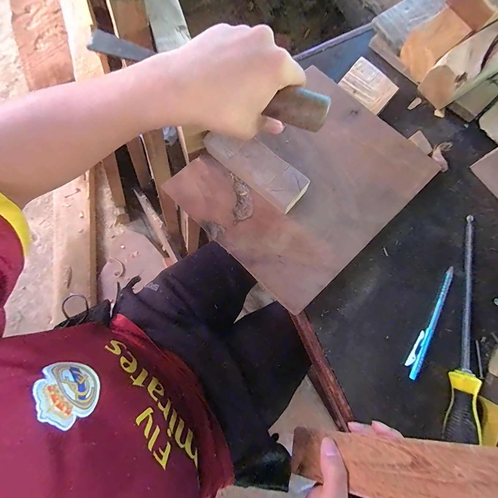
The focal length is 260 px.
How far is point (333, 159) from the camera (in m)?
0.316
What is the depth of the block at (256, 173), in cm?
31.3
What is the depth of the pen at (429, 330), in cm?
30.4
